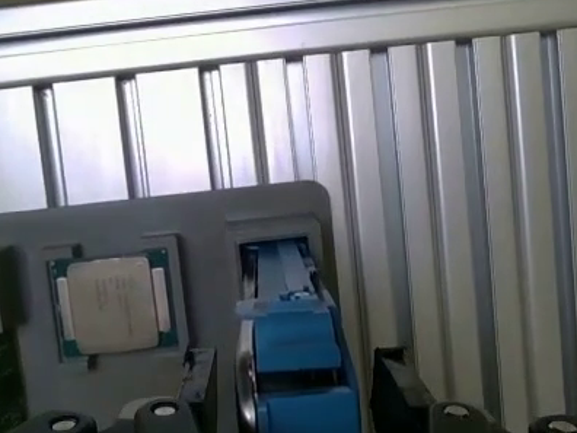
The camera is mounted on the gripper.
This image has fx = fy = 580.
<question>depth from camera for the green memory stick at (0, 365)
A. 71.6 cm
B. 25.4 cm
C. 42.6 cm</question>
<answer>B. 25.4 cm</answer>
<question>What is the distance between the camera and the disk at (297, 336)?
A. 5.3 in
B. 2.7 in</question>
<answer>A. 5.3 in</answer>
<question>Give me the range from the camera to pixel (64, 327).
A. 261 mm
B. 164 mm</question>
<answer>A. 261 mm</answer>
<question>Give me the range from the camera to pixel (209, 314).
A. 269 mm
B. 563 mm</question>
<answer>A. 269 mm</answer>
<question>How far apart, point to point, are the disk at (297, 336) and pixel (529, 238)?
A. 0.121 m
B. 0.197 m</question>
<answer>B. 0.197 m</answer>
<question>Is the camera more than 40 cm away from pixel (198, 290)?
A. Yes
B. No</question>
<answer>B. No</answer>
